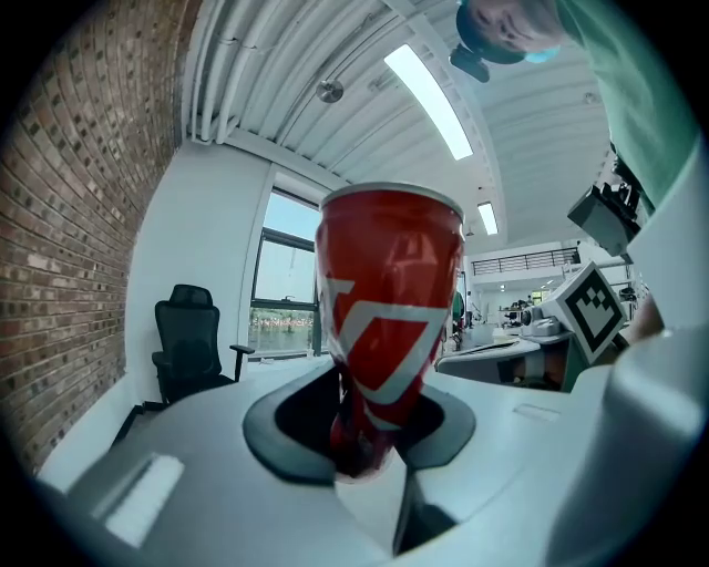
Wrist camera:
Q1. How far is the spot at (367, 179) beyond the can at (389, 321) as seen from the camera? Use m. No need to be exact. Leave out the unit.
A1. 2.1

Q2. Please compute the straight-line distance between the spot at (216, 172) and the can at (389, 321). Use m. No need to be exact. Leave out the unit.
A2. 2.1

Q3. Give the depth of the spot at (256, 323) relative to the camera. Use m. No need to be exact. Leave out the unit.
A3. 1.7

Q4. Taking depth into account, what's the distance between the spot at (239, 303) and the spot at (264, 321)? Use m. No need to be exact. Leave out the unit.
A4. 0.5

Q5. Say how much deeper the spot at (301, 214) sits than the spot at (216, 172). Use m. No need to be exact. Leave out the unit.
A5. 1.0

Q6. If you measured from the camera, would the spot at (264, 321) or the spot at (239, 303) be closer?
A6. spot at (239, 303)

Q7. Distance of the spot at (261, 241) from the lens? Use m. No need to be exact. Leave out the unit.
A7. 1.8

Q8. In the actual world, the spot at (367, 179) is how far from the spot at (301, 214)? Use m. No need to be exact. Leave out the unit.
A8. 1.1

